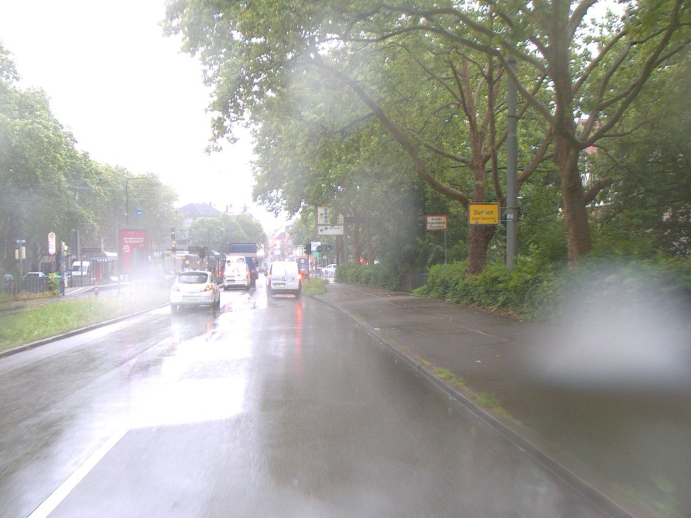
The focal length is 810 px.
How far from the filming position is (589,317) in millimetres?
17400

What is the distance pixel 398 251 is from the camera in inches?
1787

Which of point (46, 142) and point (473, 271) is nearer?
point (473, 271)

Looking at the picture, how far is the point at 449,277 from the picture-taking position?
33361 millimetres

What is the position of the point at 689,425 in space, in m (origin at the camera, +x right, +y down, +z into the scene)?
(3.09, 1.43, 7.42)

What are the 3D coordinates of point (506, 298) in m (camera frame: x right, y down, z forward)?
(4.82, 1.13, 24.50)

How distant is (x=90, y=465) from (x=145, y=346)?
3005 centimetres

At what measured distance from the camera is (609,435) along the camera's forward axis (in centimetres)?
719

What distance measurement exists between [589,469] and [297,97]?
29.3 m

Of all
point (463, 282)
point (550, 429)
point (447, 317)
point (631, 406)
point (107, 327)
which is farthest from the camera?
point (463, 282)

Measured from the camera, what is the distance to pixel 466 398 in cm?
964

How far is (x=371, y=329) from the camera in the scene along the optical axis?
2036 centimetres

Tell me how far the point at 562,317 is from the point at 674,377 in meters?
8.54

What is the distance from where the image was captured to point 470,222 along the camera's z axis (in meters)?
25.0

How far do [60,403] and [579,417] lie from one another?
5814 millimetres

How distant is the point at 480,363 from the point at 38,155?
196ft

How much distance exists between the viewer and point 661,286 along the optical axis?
46.3ft

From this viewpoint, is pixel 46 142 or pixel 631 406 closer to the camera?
pixel 631 406

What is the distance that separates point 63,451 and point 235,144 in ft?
82.8

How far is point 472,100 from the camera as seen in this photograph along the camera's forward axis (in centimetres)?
3197

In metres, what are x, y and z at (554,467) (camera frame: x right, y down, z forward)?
(1.61, 1.53, 6.33)

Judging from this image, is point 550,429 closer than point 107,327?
Yes

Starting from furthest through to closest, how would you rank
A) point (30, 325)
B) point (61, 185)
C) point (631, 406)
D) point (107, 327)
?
1. point (61, 185)
2. point (107, 327)
3. point (30, 325)
4. point (631, 406)
